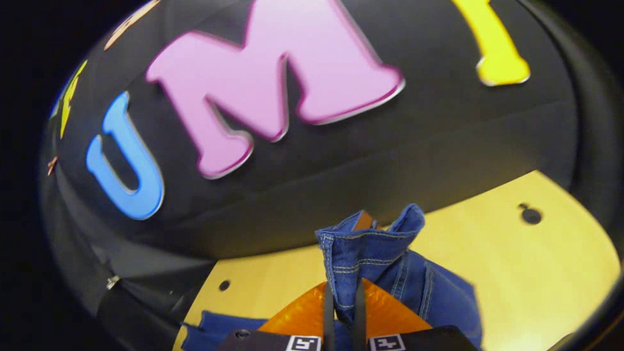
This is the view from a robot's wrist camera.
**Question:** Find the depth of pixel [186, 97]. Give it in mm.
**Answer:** 311 millimetres

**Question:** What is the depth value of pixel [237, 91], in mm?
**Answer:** 304 millimetres

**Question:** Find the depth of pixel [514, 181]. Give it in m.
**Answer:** 0.339 metres

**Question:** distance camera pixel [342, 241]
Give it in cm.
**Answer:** 11.3 centimetres

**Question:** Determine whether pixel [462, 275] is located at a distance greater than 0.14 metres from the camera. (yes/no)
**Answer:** Yes

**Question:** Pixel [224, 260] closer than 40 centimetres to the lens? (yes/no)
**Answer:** No

